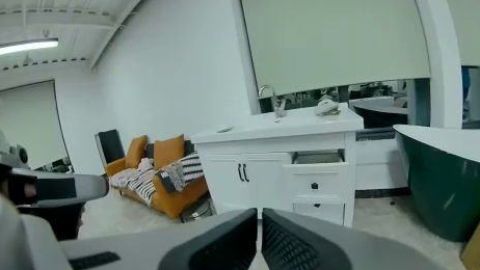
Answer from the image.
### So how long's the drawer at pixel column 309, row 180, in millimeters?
Somewhere around 287mm.

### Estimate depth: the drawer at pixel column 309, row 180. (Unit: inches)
About 27.6in from the camera.

